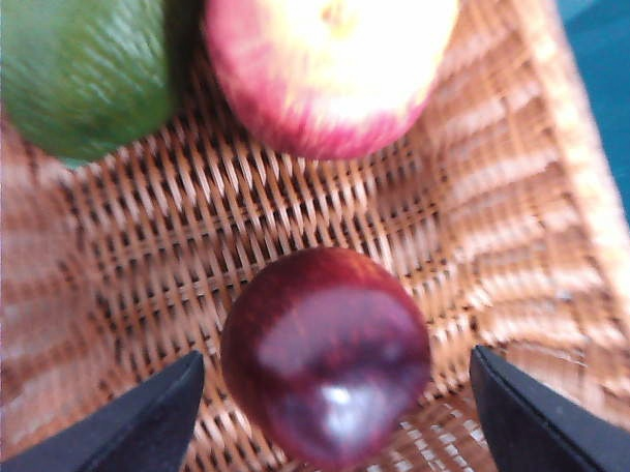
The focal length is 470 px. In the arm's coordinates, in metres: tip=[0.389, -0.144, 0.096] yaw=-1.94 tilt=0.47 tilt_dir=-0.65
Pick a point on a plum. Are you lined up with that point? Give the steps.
Plum: pixel (326, 355)
Spot straight below the gripper: (342, 361)
Error right in the image ≈ -0.004 m
Error up in the image ≈ 0.003 m
Image right, in the arm's axes = (cos(yaw), sin(yaw)) = (cos(-1.94), sin(-1.94)) = (-0.361, -0.933)
Image up, in the arm's axes = (-sin(yaw), cos(yaw)) = (0.933, -0.361)
Move = error right × image right + error up × image up = -0.004 × (-0.361, -0.933) + 0.003 × (0.933, -0.361) = (0.004, 0.003) m
Goal = tip + move = (0.389, -0.144) + (0.004, 0.003) = (0.393, -0.141) m
Distance to move = √(0.004² + 0.003²) = 0.005 m
Lined up (within 0.02 m)? 0.005 < 0.02, so yes
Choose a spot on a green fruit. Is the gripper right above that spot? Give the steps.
Green fruit: pixel (84, 72)
Spot straight below the gripper: (342, 361)
Error right in the image ≈ -0.068 m
Error up in the image ≈ 0.078 m
Image right, in the arm's axes = (cos(yaw), sin(yaw)) = (cos(-1.94), sin(-1.94)) = (-0.361, -0.933)
Image up, in the arm's axes = (-sin(yaw), cos(yaw)) = (0.933, -0.361)
Move = error right × image right + error up × image up = -0.068 × (-0.361, -0.933) + 0.078 × (0.933, -0.361) = (0.097, 0.035) m
Goal = tip + move = (0.389, -0.144) + (0.097, 0.035) = (0.486, -0.109) m
Distance to move = √(0.097² + 0.035²) = 0.103 m
Lined up (within 0.02 m)? 0.103 ≥ 0.02, so no
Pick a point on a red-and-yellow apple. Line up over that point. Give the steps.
Red-and-yellow apple: pixel (326, 67)
Spot straight below the gripper: (342, 361)
Error right in the image ≈ -0.005 m
Error up in the image ≈ 0.075 m
Image right, in the arm's axes = (cos(yaw), sin(yaw)) = (cos(-1.94), sin(-1.94)) = (-0.361, -0.933)
Image up, in the arm's axes = (-sin(yaw), cos(yaw)) = (0.933, -0.361)
Move = error right × image right + error up × image up = -0.005 × (-0.361, -0.933) + 0.075 × (0.933, -0.361) = (0.072, -0.022) m
Goal = tip + move = (0.389, -0.144) + (0.072, -0.022) = (0.461, -0.166) m
Distance to move = √(0.072² + (-0.022)²) = 0.075 m
Lined up to begin with (within 0.02 m)? 0.075 ≥ 0.02, so no
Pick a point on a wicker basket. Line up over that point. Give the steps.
Wicker basket: pixel (497, 198)
Spot straight below the gripper: (342, 361)
Error right in the image ≈ 0.060 m
Error up in the image ≈ 0.051 m
Image right, in the arm's axes = (cos(yaw), sin(yaw)) = (cos(-1.94), sin(-1.94)) = (-0.361, -0.933)
Image up, in the arm's axes = (-sin(yaw), cos(yaw)) = (0.933, -0.361)
Move = error right × image right + error up × image up = 0.060 × (-0.361, -0.933) + 0.051 × (0.933, -0.361) = (0.026, -0.074) m
Goal = tip + move = (0.389, -0.144) + (0.026, -0.074) = (0.415, -0.218) m
Distance to move = √(0.026² + (-0.074)²) = 0.078 m
Lined up to begin with (within 0.02 m)? 0.078 ≥ 0.02, so no
